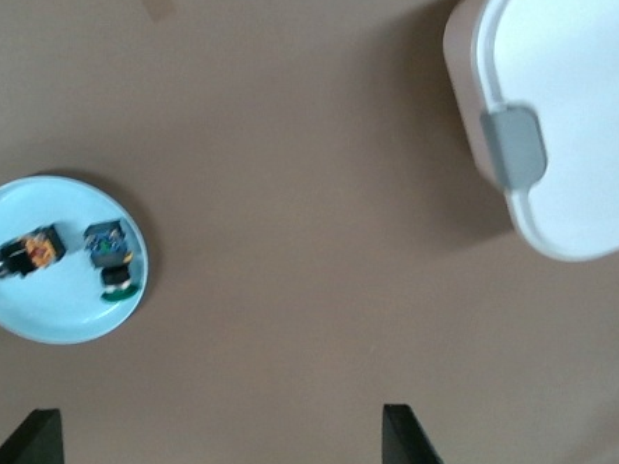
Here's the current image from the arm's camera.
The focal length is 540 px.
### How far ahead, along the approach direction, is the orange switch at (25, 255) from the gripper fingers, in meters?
0.364

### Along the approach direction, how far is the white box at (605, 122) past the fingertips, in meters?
0.229

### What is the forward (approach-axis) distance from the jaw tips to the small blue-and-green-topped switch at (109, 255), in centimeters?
36.7

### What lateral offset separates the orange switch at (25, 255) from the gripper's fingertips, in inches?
left 8.6

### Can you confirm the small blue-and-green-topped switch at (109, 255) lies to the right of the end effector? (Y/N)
N

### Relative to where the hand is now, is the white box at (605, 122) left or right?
right

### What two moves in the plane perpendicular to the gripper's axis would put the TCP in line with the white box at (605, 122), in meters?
right 0.256, up 0.106

